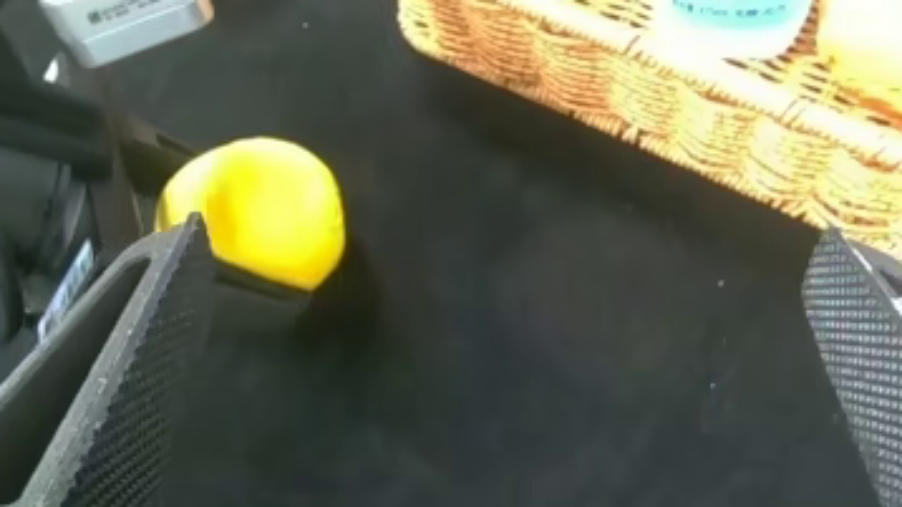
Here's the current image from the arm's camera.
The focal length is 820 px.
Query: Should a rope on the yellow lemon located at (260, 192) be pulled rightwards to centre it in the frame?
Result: Yes
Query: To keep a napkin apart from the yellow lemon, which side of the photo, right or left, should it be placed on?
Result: Right
